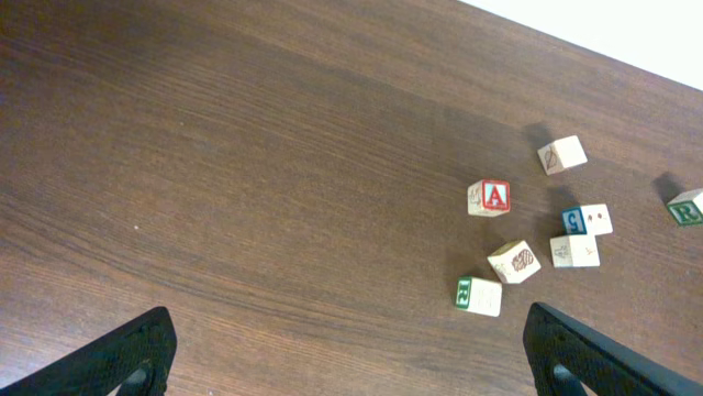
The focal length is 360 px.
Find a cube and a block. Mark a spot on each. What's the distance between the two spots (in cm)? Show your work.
Cube: pixel (562, 154), depth ≈ 38.1 cm
Block: pixel (513, 262), depth ≈ 34.1 cm
Offset in the image plane ≈ 13.0 cm
Depth offset = 38.1 - 34.1 = 4.0 cm
Total distance = √(offset in the image plane² + depth offset²) = √(13.0² + 4.0²) = 13.6 cm
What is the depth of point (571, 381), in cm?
8.0
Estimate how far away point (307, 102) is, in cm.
38.2
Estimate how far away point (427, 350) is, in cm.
33.7
